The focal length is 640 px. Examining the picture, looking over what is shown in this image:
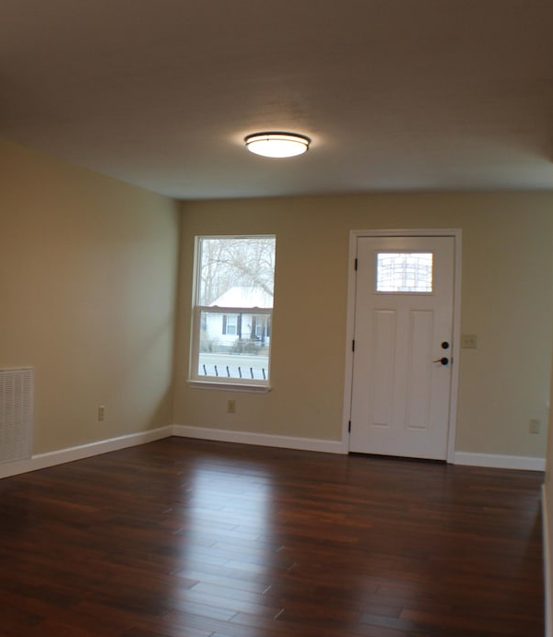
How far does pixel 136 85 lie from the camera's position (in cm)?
321

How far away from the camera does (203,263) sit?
254 inches

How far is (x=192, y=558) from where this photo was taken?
3.07 m

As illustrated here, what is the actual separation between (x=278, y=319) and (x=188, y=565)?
3.29 m

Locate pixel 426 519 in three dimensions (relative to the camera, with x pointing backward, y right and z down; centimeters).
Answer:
(-388, 91, 123)

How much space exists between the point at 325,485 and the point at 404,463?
1142 mm

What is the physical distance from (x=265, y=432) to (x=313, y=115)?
3312 millimetres

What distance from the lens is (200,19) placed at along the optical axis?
249cm

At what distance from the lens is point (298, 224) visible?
19.6 ft

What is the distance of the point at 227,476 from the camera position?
4.74 metres

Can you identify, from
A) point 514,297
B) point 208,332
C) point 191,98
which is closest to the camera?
point 191,98

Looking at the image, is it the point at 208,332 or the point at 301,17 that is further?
the point at 208,332

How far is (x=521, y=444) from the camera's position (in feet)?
17.5

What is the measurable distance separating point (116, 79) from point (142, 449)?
3.42m

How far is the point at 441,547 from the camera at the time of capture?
3388mm

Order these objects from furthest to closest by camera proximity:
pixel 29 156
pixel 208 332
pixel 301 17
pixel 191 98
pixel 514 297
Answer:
pixel 208 332
pixel 514 297
pixel 29 156
pixel 191 98
pixel 301 17

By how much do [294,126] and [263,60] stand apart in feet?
3.21

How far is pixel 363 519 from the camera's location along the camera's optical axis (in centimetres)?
382

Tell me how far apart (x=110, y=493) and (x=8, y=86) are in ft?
8.21

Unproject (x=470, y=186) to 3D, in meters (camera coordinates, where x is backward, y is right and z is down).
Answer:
(-5.28, 1.60, -1.09)

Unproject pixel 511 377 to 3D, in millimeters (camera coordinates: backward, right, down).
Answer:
(-5379, 1978, 498)

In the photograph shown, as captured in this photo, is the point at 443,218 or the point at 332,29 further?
the point at 443,218

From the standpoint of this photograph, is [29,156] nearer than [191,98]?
No
